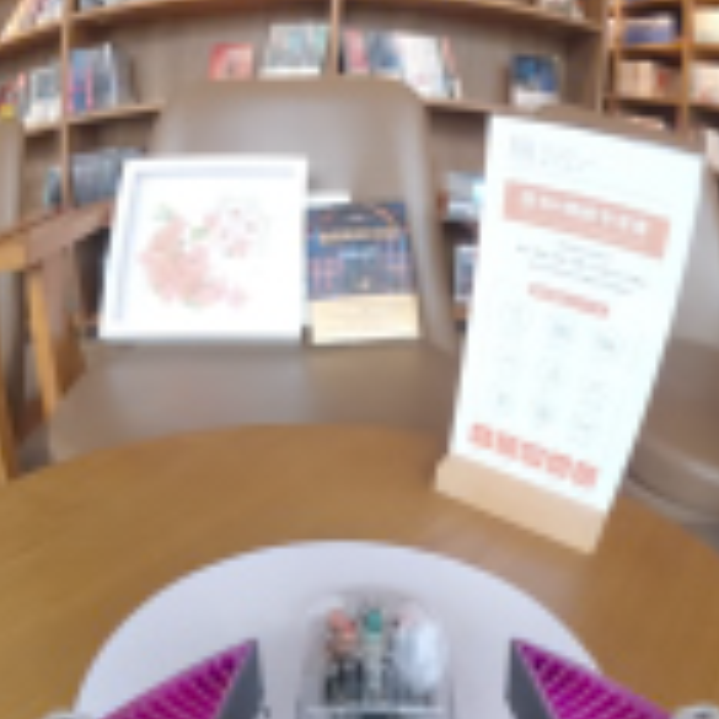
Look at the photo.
1. is the surface at [685, 316] behind the surface at [298, 525] depth-wise
(yes/no)
Yes.
2. Which one is less deep in the scene, the surface at [617, 21] or the surface at [605, 537]?
The surface at [605, 537].
3. Does the surface at [463, 144] or the surface at [125, 420] sit farther from the camera?
The surface at [463, 144].
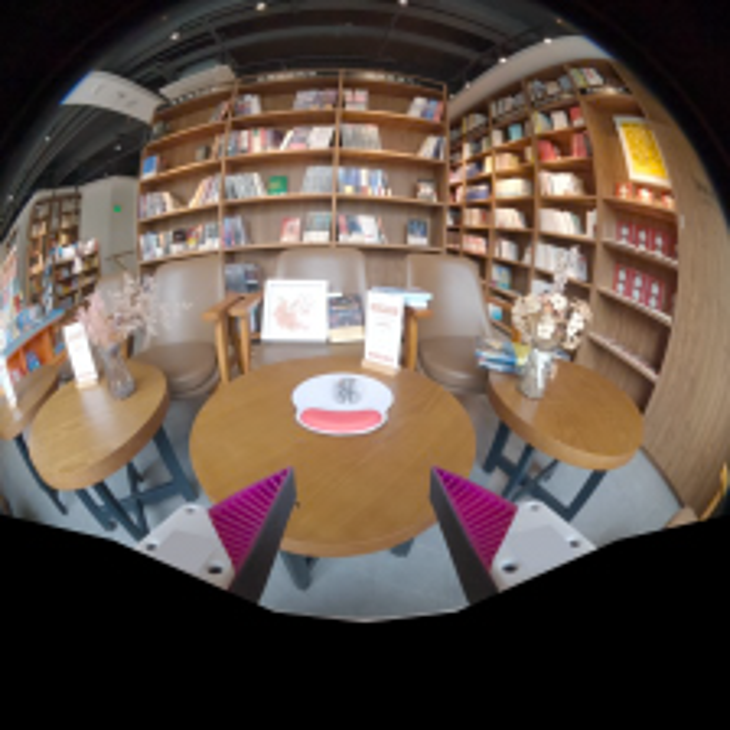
4. is the surface at [539, 363] behind the surface at [493, 288] depth-wise
(yes/no)
No.
5. Which one is less deep in the scene, the surface at [588, 496] or the surface at [503, 278]?
The surface at [588, 496].
6. Does the surface at [307, 418] or the surface at [324, 272] sit farther from the camera?
The surface at [324, 272].
